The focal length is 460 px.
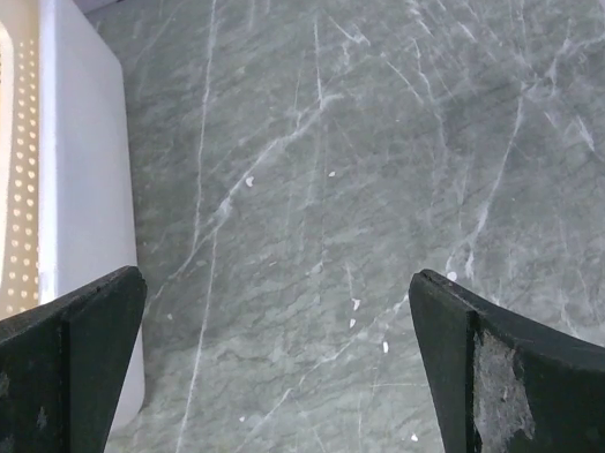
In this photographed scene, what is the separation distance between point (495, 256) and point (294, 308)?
0.17 meters

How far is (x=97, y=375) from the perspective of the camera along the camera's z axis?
0.367 feet

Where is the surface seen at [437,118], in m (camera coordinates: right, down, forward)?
(0.118, -0.095, 0.398)

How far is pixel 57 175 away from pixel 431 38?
0.34m

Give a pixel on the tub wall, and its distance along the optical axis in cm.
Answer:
(89, 180), 34.4 cm

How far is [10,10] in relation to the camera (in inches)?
12.09

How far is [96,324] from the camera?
11.0 cm

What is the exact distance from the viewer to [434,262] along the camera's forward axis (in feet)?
1.20

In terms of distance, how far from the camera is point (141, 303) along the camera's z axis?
14.6 centimetres

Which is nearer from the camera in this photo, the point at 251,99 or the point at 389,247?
the point at 389,247

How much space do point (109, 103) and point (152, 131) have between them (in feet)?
0.17

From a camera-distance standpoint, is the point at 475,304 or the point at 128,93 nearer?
the point at 475,304

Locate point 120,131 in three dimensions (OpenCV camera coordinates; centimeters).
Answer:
(-17.5, -9.1, 43.1)

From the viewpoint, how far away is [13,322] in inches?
3.70

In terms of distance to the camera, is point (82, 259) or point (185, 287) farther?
point (185, 287)

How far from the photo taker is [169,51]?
480 millimetres

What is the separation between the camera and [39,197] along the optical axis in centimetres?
28.4

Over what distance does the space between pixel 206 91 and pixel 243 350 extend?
10.14 inches
